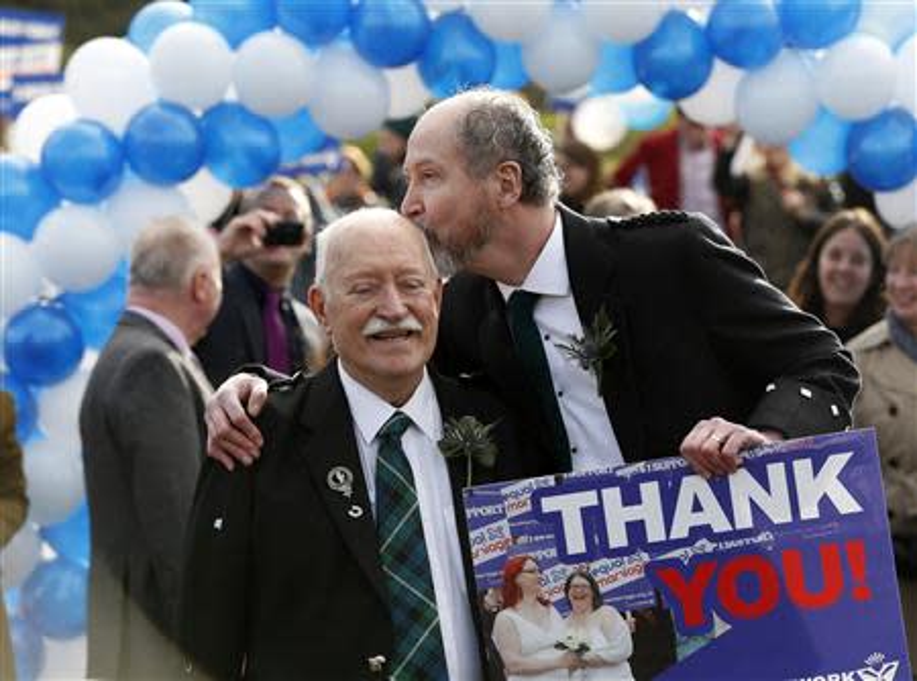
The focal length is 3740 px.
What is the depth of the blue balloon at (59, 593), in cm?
1412.9
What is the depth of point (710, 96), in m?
14.684
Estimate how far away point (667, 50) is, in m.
14.000
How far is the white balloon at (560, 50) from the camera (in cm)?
1403.1
